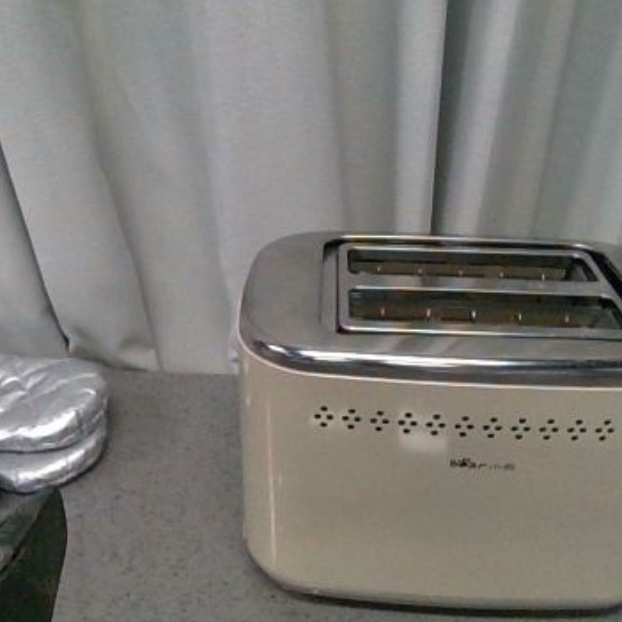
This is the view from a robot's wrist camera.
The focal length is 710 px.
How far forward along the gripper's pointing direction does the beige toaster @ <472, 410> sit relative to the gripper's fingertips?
Around 7.7 inches

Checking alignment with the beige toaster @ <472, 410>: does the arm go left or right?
Right

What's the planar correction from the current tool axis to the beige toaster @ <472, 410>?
3.1 inches to the right, then 4.8 inches down

